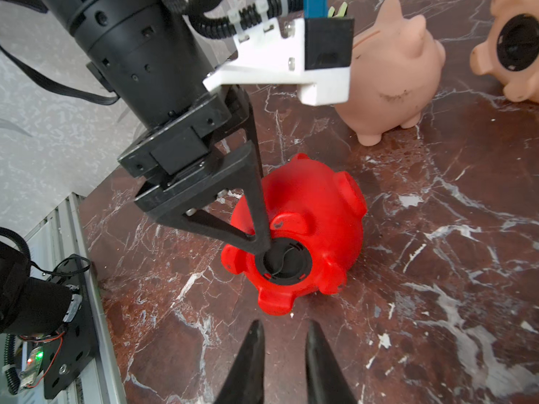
Which side of the frame, left or right, would you cut away to lose the black plug while keeping the upright tan piggy bank?

left

After exchanging the two side halves of this picture, would the left half contain the upright tan piggy bank?

yes

With pixel rows counted downward from the top edge, which has the larger row number, the black plug or the upright tan piggy bank?

the black plug

